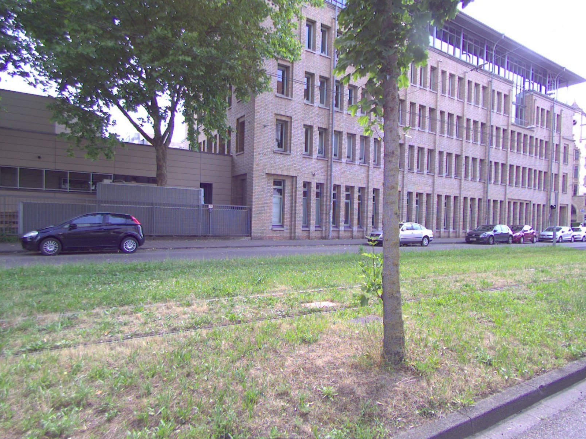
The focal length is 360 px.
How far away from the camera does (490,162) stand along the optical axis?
35410 mm

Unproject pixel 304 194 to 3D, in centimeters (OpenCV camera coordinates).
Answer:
(74, -161, 2386)

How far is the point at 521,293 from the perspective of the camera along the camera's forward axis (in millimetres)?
7303

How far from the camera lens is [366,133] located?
346 cm

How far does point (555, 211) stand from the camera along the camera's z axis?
42992mm

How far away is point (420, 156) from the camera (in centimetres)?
2994

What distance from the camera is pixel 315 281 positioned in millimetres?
7675

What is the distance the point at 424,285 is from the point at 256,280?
11.7 ft

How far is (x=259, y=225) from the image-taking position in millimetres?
21446

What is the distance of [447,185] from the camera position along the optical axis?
3181cm

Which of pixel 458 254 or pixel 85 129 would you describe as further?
pixel 458 254

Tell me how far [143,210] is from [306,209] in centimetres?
1023

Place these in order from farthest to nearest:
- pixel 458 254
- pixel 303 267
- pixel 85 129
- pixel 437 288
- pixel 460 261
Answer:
pixel 458 254, pixel 85 129, pixel 460 261, pixel 303 267, pixel 437 288

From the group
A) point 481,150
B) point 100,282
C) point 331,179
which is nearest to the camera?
point 100,282

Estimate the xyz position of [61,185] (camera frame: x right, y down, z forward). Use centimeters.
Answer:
(-1483, -211, 2261)

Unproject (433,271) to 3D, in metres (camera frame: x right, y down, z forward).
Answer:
(3.77, 1.35, 9.81)

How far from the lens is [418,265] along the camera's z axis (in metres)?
10.6

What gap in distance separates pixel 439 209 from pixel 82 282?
29.6m

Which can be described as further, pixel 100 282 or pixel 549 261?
pixel 549 261

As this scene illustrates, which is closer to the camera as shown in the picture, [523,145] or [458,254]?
[458,254]

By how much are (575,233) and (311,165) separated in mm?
29275

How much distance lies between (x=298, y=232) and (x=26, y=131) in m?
15.6

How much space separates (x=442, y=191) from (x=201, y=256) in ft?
84.8
